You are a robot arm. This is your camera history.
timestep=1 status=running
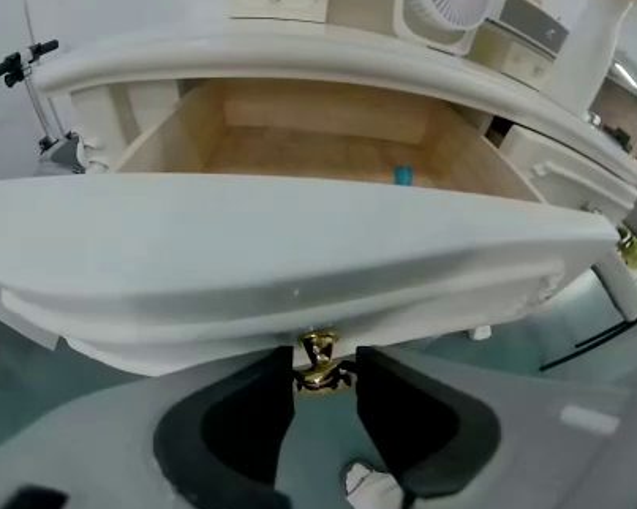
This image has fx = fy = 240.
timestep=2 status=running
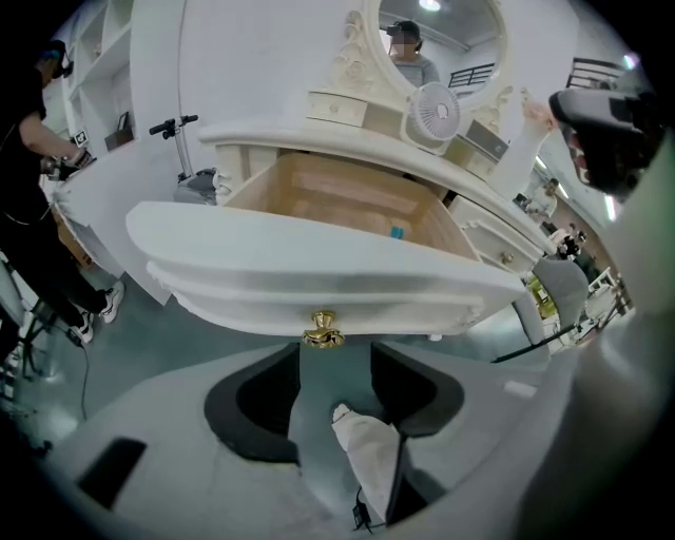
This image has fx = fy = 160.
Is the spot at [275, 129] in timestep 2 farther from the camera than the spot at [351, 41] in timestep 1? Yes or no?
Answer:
Yes.
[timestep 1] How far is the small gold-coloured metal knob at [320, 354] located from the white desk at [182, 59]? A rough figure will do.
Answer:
Approximately 21 centimetres.
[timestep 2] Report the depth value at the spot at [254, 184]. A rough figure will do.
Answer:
Approximately 19 centimetres.
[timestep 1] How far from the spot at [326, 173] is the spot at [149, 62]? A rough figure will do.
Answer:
Approximately 20 centimetres.
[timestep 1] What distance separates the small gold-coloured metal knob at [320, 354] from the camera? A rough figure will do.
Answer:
Approximately 10 centimetres.
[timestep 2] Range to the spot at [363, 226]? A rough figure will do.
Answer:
Approximately 30 centimetres.
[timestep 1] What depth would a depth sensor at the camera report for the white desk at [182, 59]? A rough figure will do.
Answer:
Approximately 12 centimetres.
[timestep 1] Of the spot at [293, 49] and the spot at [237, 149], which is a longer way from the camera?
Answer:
The spot at [237, 149].
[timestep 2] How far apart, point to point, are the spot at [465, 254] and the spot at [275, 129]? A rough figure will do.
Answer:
Approximately 33 centimetres.
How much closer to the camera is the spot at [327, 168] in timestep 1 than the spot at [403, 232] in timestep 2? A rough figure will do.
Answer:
5 centimetres.
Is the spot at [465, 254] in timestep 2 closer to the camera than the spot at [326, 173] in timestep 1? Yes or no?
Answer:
Yes.
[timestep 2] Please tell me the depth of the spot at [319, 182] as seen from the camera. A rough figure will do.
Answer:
Approximately 29 centimetres.
